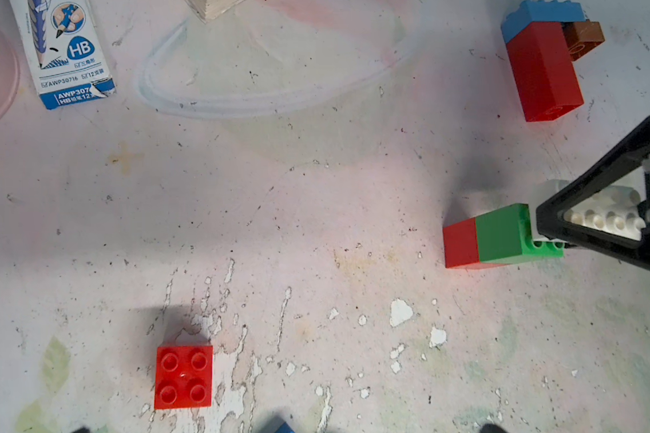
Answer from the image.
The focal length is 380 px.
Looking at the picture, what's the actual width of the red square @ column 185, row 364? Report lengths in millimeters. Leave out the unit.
31
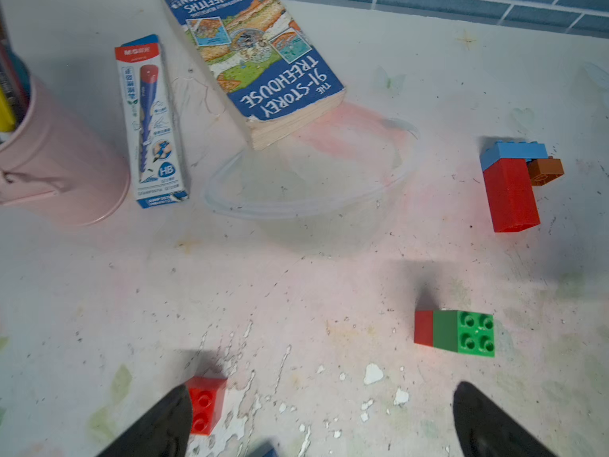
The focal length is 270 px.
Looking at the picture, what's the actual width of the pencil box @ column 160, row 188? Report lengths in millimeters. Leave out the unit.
49
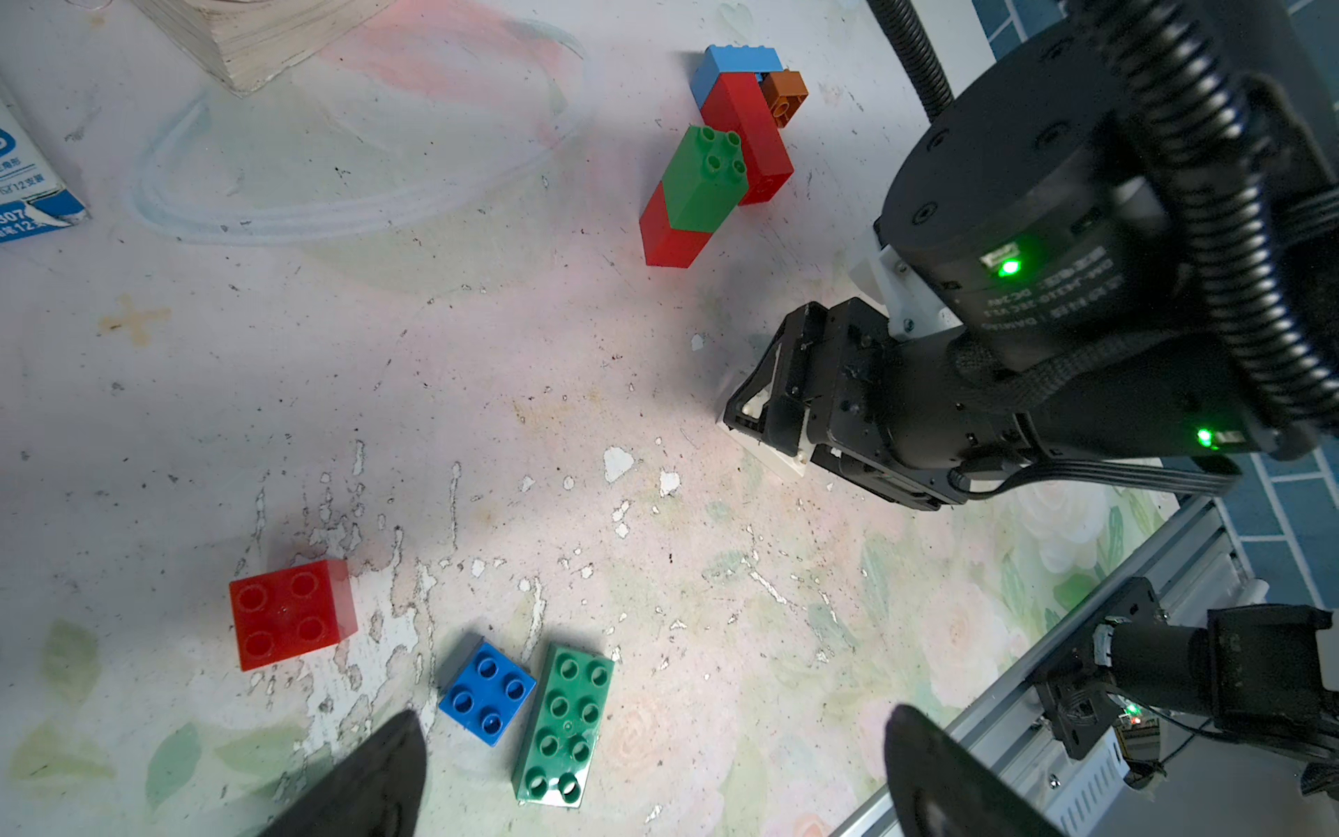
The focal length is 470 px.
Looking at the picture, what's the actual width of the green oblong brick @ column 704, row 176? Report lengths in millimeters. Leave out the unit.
50
